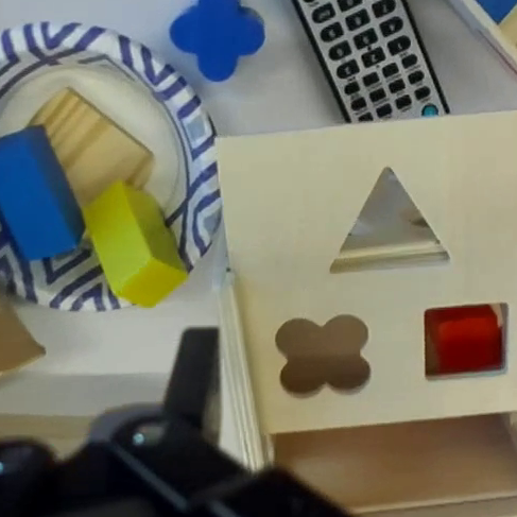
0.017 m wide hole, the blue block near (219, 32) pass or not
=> no
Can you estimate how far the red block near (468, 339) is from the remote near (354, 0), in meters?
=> As the crow flies, the remote to the red block near (468, 339) is 0.167 m.
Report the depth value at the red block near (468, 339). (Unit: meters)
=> The z-distance from the camera to the red block near (468, 339) is 0.322 m.
